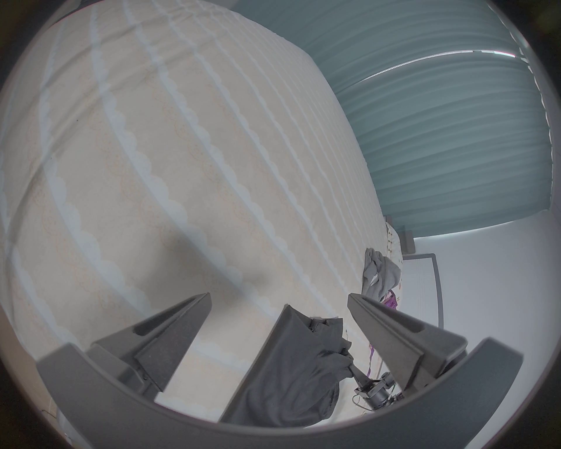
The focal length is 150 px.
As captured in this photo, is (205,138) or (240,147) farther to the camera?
(240,147)

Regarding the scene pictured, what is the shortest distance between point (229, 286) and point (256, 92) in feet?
1.05

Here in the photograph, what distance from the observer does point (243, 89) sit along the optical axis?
201mm

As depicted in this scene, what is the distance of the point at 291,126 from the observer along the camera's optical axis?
0.29 m

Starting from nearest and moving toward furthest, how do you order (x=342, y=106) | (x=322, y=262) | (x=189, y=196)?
(x=189, y=196) < (x=322, y=262) < (x=342, y=106)

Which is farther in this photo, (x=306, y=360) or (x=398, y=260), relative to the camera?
(x=398, y=260)

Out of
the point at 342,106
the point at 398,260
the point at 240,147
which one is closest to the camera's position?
the point at 240,147

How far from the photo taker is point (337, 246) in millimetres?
349

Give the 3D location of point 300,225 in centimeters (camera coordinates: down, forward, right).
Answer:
(0.1, 25.3, 3.3)

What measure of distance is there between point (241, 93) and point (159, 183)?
20.4 cm

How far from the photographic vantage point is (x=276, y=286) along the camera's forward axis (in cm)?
19.5

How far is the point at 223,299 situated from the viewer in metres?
0.14

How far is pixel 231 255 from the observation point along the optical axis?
15.7 centimetres

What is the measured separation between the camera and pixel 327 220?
32.9 cm

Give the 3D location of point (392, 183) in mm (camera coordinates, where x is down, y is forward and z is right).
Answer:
(-403, 1234, 1088)

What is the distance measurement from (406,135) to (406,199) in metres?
0.63

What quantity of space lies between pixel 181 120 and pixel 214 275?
173mm

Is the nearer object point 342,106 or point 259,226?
point 259,226

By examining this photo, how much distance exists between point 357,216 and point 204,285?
0.54 metres

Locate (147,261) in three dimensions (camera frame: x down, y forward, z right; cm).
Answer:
(3.0, 9.8, -11.0)

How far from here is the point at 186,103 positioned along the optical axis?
0.13m

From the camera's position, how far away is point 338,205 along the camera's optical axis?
39.1 cm

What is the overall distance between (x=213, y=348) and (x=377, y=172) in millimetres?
1632
